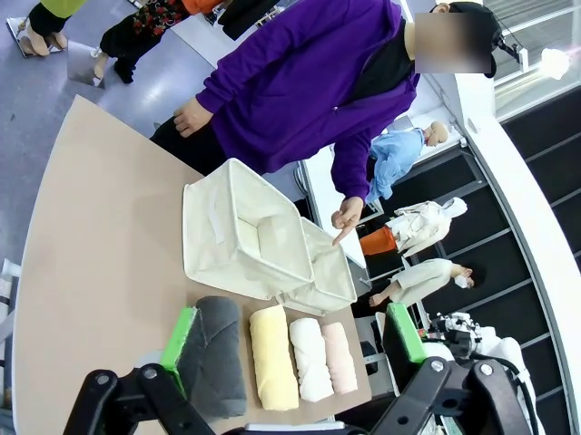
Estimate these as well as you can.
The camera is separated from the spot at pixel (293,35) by 25.4 in.
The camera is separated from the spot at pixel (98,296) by 15.9 in.
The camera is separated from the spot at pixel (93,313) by 15.2 in.
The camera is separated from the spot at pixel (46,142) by 48.1 in.
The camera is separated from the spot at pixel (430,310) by 170.3 in.
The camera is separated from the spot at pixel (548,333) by 124.3 in.
